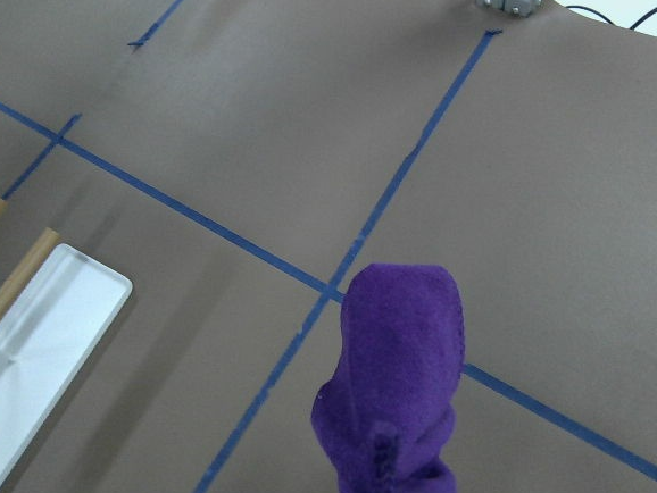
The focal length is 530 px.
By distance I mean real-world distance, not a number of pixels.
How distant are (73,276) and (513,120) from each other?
483 millimetres

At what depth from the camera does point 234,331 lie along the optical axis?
1.618 ft

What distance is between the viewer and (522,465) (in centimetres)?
40.2

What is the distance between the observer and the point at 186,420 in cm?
46.7

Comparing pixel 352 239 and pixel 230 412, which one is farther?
pixel 352 239

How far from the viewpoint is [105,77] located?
0.67 m

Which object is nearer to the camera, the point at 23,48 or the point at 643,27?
the point at 643,27

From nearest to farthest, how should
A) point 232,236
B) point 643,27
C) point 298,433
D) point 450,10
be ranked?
point 298,433
point 232,236
point 450,10
point 643,27

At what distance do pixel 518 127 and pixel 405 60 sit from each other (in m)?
0.15

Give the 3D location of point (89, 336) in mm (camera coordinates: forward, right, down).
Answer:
(521, -236, 89)

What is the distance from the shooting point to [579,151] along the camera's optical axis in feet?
1.65

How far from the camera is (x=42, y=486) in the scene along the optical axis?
467 mm

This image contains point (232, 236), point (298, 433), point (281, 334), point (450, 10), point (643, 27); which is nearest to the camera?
point (298, 433)

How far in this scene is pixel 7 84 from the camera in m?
0.71

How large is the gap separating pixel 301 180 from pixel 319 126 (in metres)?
0.07

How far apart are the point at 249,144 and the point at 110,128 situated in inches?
7.25

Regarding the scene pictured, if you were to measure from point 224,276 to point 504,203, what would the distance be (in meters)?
0.28

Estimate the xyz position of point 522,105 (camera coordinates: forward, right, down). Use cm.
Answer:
(53.5, 19.8, -14.5)

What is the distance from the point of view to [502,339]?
0.44 meters

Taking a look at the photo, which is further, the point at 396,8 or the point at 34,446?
the point at 396,8

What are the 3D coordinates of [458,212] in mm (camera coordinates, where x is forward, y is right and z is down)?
(499, 124, -32)

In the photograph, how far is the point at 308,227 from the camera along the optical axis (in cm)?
52.5

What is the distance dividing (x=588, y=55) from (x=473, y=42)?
0.12 meters
